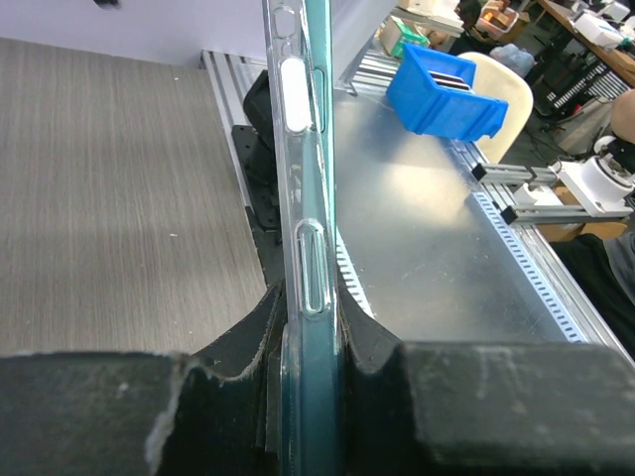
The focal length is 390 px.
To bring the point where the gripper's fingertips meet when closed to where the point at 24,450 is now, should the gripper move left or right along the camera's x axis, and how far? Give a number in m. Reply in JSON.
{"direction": "left", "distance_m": 0.019}

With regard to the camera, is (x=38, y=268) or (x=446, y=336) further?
(x=446, y=336)

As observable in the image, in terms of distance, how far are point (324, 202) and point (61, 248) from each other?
1.355ft

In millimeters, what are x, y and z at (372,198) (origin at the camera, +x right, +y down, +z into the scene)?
(88, -67, 632)

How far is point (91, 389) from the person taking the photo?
32 mm

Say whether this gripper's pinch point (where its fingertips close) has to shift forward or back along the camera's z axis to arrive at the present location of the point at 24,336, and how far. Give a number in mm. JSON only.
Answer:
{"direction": "forward", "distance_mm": 191}

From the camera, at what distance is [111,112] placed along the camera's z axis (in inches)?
21.14

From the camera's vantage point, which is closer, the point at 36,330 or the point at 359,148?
the point at 36,330

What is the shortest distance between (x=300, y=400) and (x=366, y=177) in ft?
1.998

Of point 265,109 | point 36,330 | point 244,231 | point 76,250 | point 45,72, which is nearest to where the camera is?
point 36,330

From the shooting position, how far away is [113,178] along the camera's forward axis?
474 millimetres

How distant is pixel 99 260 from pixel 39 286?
0.058m

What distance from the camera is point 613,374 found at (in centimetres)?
3.3

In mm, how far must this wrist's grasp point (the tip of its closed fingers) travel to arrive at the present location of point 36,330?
325

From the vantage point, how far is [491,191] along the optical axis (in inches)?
31.13

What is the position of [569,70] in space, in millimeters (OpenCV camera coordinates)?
(2158, -1458, 3317)

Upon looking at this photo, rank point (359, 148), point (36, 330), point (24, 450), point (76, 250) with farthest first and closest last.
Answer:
point (359, 148) → point (76, 250) → point (36, 330) → point (24, 450)

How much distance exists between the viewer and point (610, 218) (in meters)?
0.858

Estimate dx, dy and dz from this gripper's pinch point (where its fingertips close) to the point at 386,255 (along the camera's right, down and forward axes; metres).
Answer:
(0.102, 0.004, 0.419)

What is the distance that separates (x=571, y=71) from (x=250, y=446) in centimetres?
416.9

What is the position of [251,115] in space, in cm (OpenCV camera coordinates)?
(-8.2, -15.3, 47.8)

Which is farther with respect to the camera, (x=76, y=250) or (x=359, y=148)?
(x=359, y=148)

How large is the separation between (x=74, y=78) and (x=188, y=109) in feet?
0.514

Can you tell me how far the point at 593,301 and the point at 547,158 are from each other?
2.620m

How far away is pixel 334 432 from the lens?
74mm

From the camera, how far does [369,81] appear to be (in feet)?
2.855

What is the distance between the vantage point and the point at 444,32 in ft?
4.211
